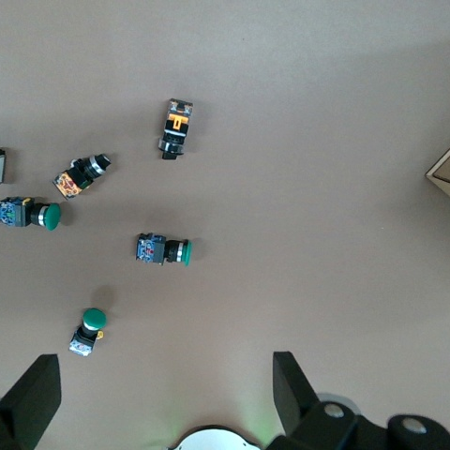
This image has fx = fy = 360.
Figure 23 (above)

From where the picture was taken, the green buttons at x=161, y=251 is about 524 millimetres away.
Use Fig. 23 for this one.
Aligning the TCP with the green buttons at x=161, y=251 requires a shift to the left.
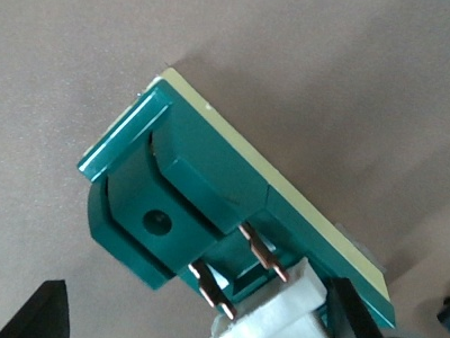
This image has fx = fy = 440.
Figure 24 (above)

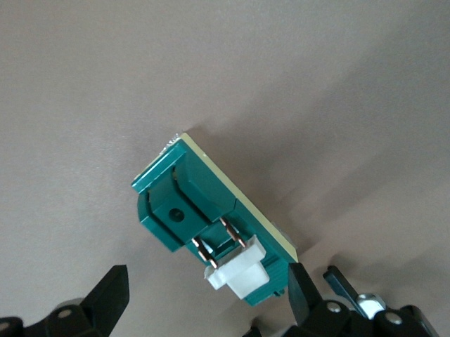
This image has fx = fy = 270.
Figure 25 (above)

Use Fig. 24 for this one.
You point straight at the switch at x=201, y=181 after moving 4 millimetres to the right and 49 millimetres up.
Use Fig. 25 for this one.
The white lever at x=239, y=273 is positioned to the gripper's right.
